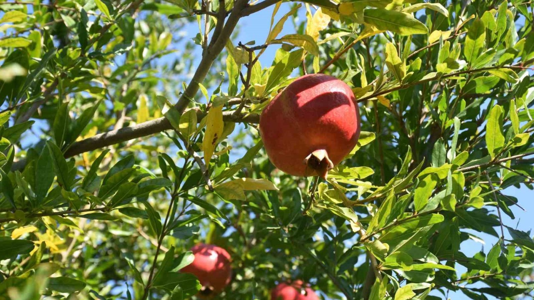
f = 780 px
I'm about to grab the green leaf at (394, 21). How wide is it? Answer in millimetres. 16
Grasp planning: width of the ripe pomegranate at (311, 125)? Answer in millimetres. 88
how wide would u say the thick branch at (137, 133) is
Answer in millimetres. 12
The thin twig at (497, 205): how wide? Answer in millimetres. 2
How long is the green leaf at (394, 21) from one end to the other? Answer in millimetres. 53
Estimate the real-world distance between the ripe pomegranate at (311, 125) and the thick branch at (137, 133). Answer in millimetres. 206
